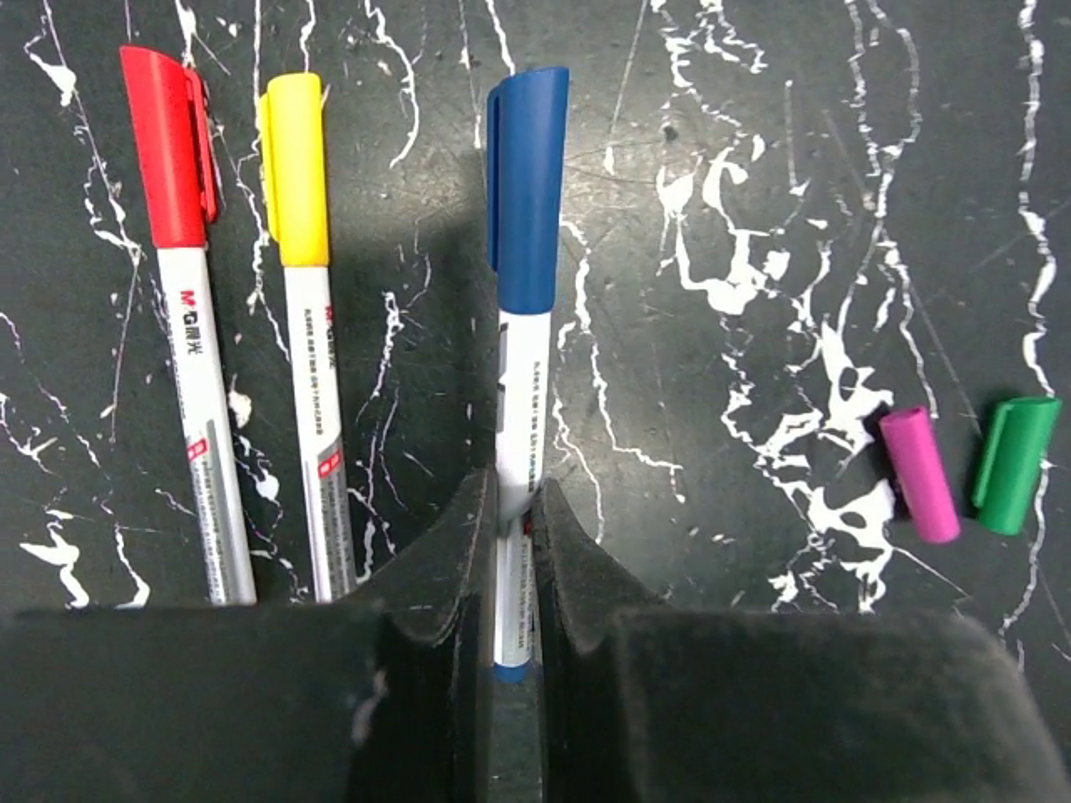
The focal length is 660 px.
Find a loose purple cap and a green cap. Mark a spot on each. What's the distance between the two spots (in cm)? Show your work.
Loose purple cap: pixel (921, 474), depth ≈ 18.2 cm
Green cap: pixel (1016, 464), depth ≈ 18.9 cm
Difference across the image ≈ 3.2 cm
Depth difference = 18.9 − 18.2 = 0.7 cm
Total distance = √(difference across the image² + depth difference²) = √(3.2² + 0.7²) = 3.3 cm
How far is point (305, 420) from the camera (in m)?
0.159
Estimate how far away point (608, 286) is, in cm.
17.2
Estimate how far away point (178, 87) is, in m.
0.141
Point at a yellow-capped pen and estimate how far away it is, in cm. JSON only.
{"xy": [298, 176], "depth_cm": 14.6}
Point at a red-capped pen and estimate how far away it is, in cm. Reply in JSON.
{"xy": [174, 158], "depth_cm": 14.3}
